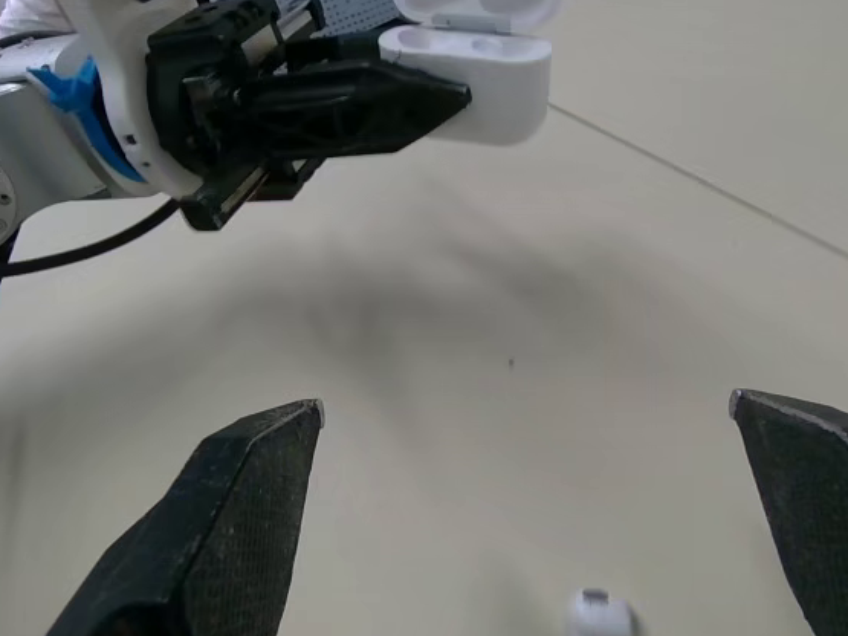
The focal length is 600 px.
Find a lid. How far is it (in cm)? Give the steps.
Location: (463, 8)
Opposite edges: (399, 9), (556, 9)
Size in pixels = 556 − 399 = 157 px
True size ≈ 4.6 cm
Distance from the camera = focal length × true size / size in pixels = 600 × 4.6 / 157 = 17.6 cm
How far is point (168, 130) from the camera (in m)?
0.19
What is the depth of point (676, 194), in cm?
30.7
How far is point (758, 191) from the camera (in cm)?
29.2
